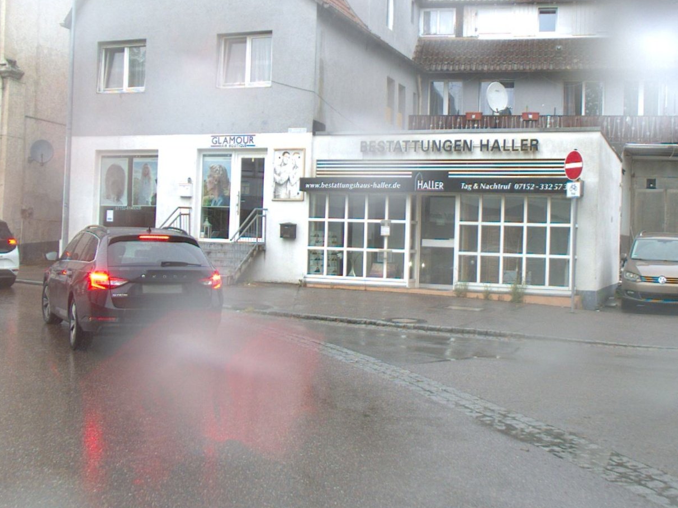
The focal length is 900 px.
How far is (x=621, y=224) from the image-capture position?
2626cm

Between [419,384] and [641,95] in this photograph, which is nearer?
[419,384]

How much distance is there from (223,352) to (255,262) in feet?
39.6

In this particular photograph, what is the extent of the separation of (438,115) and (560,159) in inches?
409

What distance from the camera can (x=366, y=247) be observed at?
21.7 metres

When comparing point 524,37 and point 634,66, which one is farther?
point 524,37

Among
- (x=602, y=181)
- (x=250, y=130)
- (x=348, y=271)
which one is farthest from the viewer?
(x=250, y=130)

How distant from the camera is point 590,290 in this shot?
65.3ft

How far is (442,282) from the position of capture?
24.4m

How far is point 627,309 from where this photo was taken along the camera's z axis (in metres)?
20.2

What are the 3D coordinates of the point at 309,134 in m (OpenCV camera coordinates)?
(-0.74, -2.88, 22.71)

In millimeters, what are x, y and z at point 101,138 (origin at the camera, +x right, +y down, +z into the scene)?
(-6621, -3072, 25448)

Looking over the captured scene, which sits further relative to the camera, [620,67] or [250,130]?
[620,67]

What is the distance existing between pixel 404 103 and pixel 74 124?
10647mm

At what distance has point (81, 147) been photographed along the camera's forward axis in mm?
25717

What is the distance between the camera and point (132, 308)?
10.5 m

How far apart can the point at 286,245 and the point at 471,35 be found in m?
12.9

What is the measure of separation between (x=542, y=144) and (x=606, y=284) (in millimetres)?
3837

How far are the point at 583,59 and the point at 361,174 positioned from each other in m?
11.7

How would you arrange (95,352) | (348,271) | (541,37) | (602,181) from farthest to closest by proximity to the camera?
(541,37) → (348,271) → (602,181) → (95,352)

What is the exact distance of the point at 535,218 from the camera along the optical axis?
20.7 m

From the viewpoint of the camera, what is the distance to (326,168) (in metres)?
22.9

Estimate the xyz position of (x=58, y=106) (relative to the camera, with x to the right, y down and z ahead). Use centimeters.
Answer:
(-897, -452, 2927)
